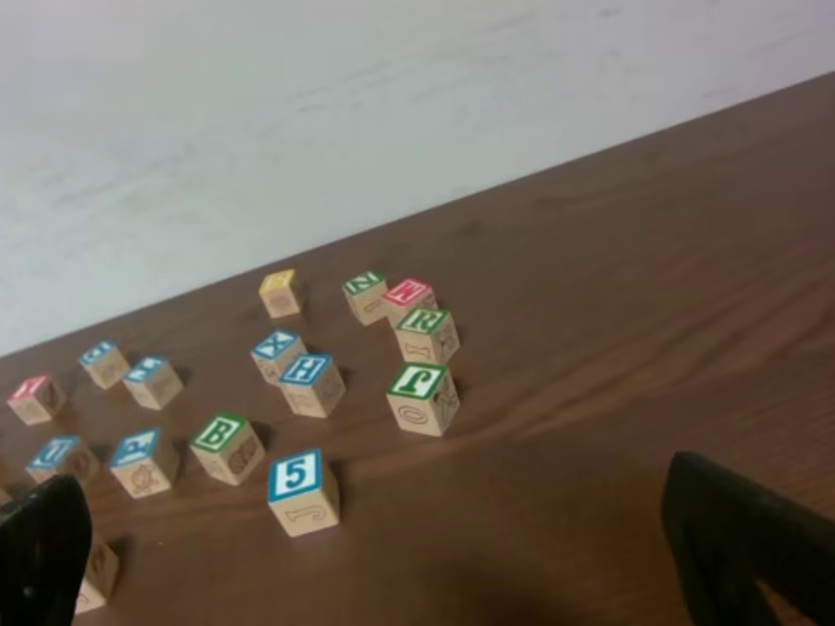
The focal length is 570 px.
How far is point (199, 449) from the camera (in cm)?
35.1
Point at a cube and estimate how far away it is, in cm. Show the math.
Location: (423, 397)
Edge pixels: (388, 399), (458, 399)
Apparent span = 458 - 388 = 70 px
True span ≈ 4.2 cm
Distance from the camera = focal length * true span / apparent span = 570 * 4.2 / 70 = 34.2 cm
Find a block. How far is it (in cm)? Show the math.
Location: (303, 492)
Edge pixels: (291, 456), (313, 531)
Apparent span = sqrt((313 - 291)^2 + (531 - 456)^2) = 78 px
True span ≈ 4.1 cm
Distance from the camera = focal length * true span / apparent span = 570 * 4.1 / 78 = 30.0 cm
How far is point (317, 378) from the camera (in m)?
0.372
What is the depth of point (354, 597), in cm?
26.8
